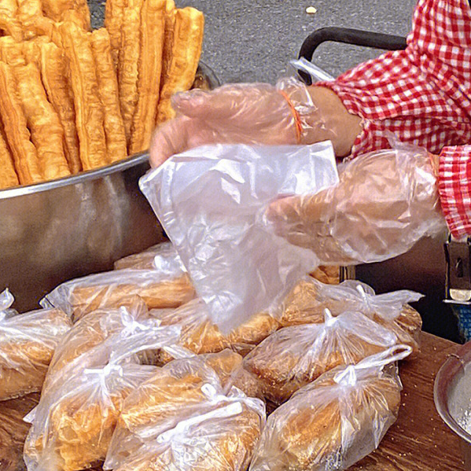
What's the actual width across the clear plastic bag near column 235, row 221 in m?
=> 0.16
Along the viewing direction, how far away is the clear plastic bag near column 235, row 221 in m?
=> 1.60
